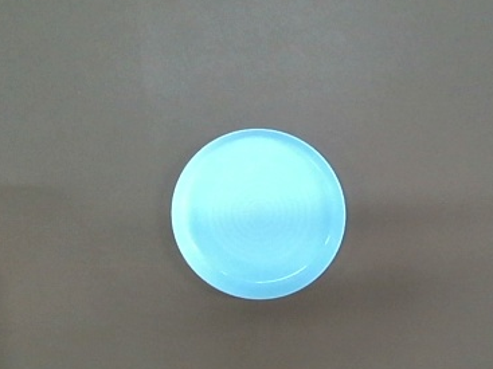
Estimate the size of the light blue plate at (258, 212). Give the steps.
True span ≈ 18.5 cm
Edge pixels: (172, 214), (345, 214)
Span in the image = 345 - 172 = 173 px
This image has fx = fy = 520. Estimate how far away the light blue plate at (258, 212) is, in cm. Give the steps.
Depth = focal length × true span / span in the image = 520 × 18.5 / 173 = 55.6 cm
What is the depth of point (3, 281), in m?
0.58
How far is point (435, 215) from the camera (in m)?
0.57
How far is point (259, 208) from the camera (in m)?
0.56
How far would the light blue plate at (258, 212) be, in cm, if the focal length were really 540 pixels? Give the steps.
Depth = focal length × true span / span in the image = 540 × 18.5 / 173 = 57.7 cm
